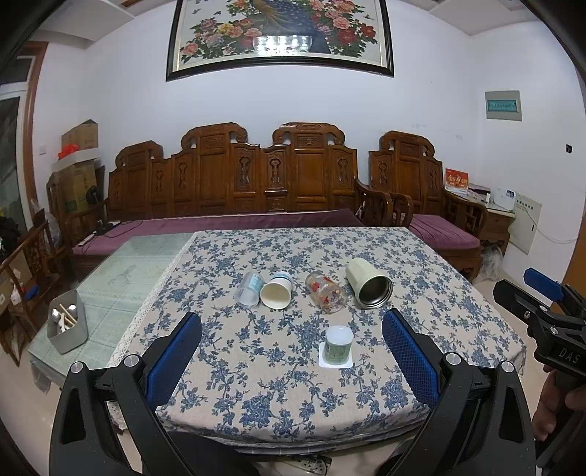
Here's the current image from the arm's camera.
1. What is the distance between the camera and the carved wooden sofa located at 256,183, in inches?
It's roughly 60.9 in from the lens.
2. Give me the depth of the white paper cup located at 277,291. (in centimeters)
Around 50.3 cm.
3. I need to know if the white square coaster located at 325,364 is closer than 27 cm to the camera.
no
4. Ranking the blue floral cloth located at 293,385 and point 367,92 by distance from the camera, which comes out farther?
point 367,92
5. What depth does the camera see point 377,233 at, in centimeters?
Roughly 92.8 cm.
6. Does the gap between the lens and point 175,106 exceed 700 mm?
yes
